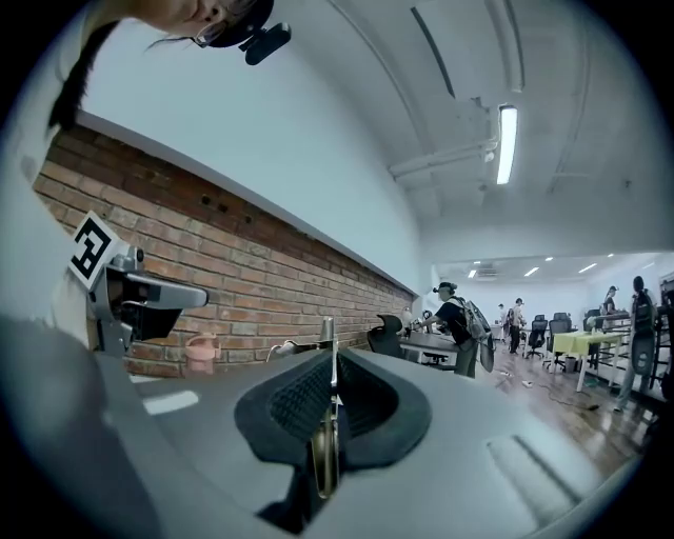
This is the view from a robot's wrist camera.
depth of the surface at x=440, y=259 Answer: 9.1 ft
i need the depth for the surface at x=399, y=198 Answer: 6.8 ft
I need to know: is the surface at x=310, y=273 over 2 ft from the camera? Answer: yes
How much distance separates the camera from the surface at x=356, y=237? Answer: 3.5 ft
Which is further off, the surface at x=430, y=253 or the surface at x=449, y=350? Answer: the surface at x=430, y=253
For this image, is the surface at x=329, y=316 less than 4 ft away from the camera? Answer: yes
